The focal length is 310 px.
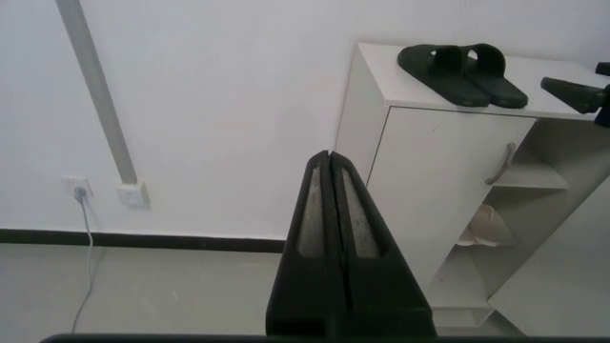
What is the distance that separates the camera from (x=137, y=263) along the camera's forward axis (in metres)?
1.036

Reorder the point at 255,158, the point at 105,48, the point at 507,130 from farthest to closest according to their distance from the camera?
1. the point at 255,158
2. the point at 105,48
3. the point at 507,130

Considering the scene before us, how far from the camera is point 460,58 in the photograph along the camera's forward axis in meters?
0.539

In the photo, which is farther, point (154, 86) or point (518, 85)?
point (154, 86)

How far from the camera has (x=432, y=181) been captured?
1.882 feet

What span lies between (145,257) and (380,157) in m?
0.910

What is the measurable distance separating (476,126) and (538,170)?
0.387m

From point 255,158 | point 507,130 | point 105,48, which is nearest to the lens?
point 507,130

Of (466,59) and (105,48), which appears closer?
(466,59)

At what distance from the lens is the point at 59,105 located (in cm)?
75.1

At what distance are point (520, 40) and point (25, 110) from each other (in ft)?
3.990

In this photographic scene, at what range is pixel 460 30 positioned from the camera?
0.696m

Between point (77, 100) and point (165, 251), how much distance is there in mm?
562

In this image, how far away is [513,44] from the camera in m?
0.721

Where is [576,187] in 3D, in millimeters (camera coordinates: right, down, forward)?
(616, 29, 674)

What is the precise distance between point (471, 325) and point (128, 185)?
120.2 centimetres

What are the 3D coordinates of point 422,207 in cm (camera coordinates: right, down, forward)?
(24.5, 6.6, 61.9)

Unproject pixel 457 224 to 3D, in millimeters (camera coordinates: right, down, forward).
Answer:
(338, 108, 662)

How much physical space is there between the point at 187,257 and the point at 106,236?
27.5 cm

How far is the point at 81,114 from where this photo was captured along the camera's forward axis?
768 mm

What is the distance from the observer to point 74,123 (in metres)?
0.782

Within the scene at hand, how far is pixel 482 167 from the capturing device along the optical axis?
0.560 metres

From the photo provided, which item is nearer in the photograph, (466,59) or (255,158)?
(466,59)
